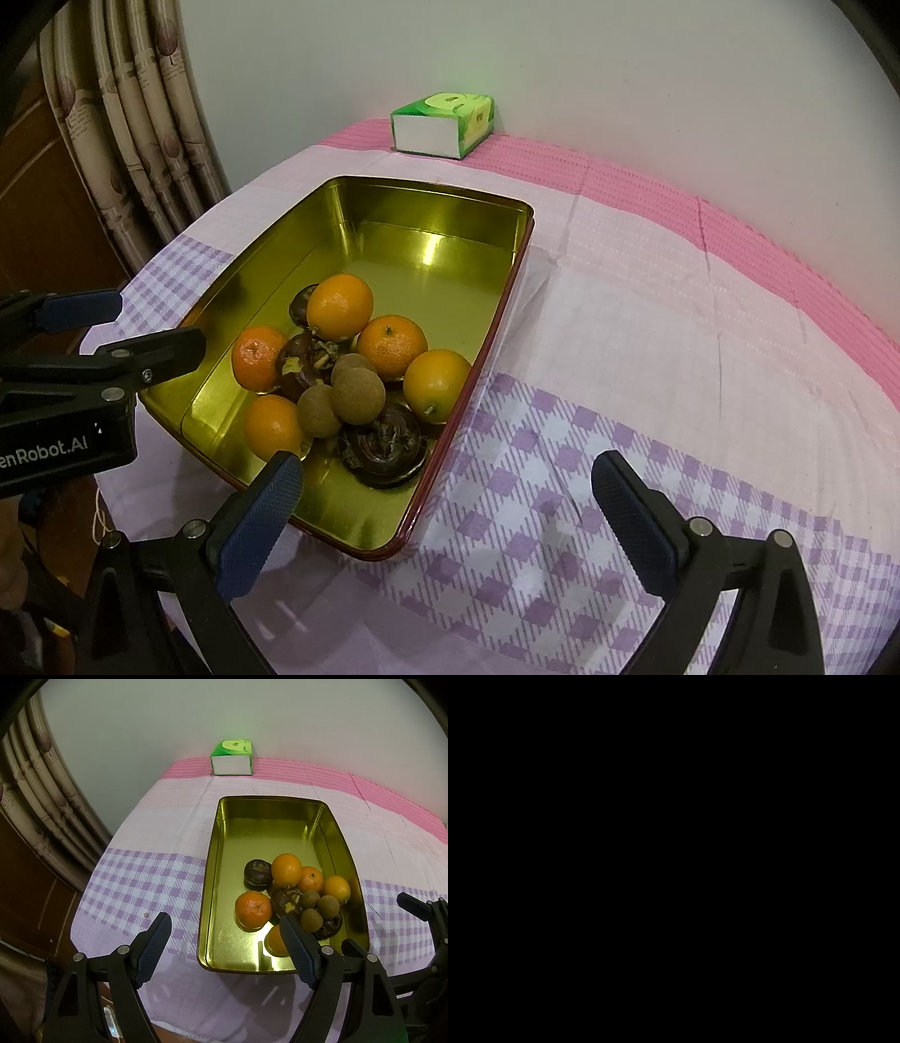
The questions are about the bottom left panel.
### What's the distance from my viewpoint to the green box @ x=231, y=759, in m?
Around 0.342 metres

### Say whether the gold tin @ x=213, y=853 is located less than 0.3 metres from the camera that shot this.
Yes

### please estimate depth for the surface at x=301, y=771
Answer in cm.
Around 38.2 centimetres

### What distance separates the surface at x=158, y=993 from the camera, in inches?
Around 6.0 inches

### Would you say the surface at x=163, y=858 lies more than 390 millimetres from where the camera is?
No

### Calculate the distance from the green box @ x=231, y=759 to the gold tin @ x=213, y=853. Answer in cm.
Around 27.1 centimetres

